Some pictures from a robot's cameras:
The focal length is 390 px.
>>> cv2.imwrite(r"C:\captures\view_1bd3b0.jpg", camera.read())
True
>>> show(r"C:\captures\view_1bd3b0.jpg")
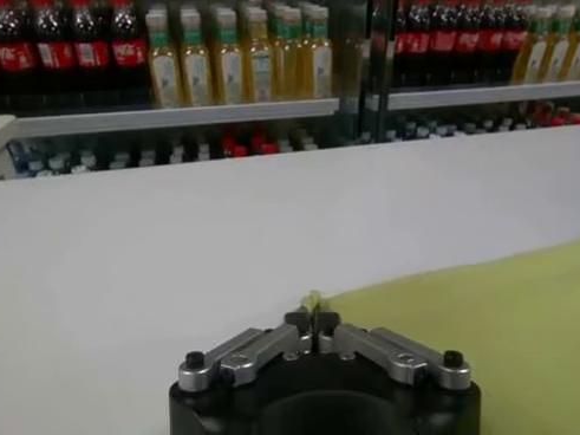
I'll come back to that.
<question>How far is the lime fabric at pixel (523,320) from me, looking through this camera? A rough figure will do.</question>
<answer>It's roughly 9 inches from the lens.</answer>
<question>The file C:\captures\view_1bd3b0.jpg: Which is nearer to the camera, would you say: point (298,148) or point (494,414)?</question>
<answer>Point (494,414) is nearer.</answer>
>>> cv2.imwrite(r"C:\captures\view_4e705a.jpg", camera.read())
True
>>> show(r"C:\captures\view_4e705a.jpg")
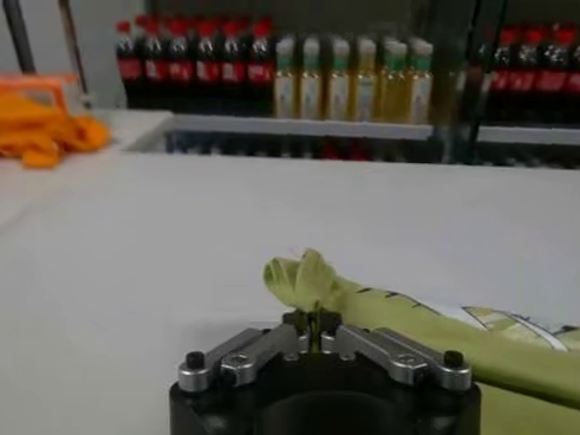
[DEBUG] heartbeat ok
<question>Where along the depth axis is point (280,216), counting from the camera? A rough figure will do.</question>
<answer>It's 17 inches away.</answer>
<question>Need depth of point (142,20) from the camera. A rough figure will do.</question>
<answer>About 42 inches from the camera.</answer>
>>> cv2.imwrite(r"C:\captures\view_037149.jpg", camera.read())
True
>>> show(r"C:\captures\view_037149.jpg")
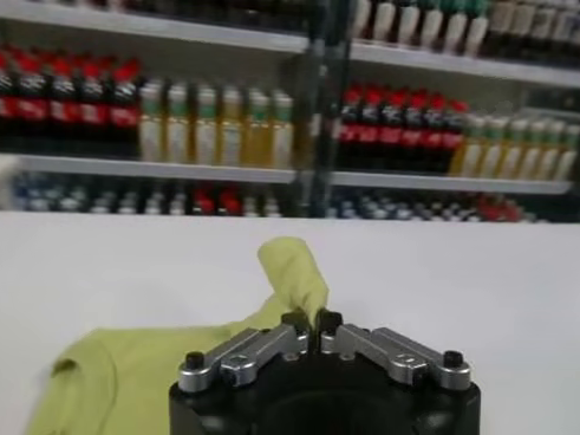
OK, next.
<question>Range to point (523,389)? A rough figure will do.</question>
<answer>That's 14 inches.</answer>
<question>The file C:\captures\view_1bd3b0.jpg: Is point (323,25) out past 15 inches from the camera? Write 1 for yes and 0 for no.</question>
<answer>1</answer>
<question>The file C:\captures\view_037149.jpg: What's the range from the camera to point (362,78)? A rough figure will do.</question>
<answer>It's roughly 53 inches from the lens.</answer>
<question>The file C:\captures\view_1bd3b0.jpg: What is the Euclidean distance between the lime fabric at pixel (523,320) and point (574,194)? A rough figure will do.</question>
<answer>Looks like 9 inches.</answer>
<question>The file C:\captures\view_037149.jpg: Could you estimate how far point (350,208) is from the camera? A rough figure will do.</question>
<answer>Somewhere near 52 inches.</answer>
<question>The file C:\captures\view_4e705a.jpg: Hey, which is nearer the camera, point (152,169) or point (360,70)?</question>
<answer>Point (152,169) sits closer.</answer>
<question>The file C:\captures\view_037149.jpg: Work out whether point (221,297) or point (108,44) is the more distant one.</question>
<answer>That's point (108,44).</answer>
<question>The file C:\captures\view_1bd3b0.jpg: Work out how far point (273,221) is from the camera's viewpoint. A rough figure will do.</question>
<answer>Its depth is about 13 inches.</answer>
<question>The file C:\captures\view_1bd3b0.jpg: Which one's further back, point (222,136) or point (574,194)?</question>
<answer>Point (222,136) is the more distant one.</answer>
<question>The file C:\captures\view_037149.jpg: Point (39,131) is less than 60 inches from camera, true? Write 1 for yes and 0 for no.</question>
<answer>1</answer>
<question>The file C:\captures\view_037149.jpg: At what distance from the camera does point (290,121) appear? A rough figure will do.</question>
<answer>About 45 inches from the camera.</answer>
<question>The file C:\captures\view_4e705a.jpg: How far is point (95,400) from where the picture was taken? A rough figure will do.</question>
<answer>Roughly 9 inches from the viewpoint.</answer>
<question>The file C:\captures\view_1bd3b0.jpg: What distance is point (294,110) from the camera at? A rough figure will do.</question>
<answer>I'd estimate 37 inches.</answer>
